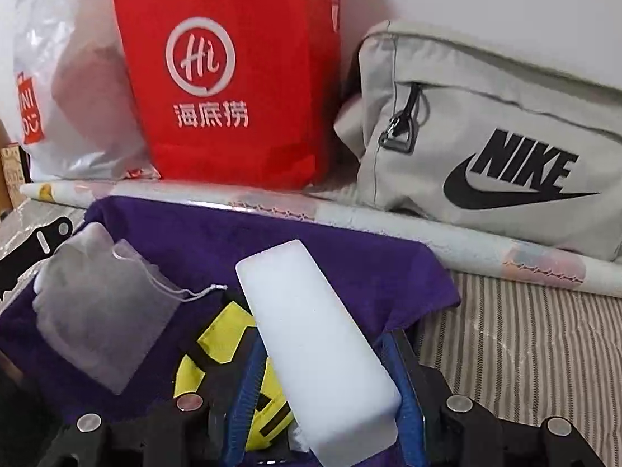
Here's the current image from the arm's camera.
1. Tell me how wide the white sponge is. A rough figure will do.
0.03 m.
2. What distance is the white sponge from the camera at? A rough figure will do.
0.11 m.
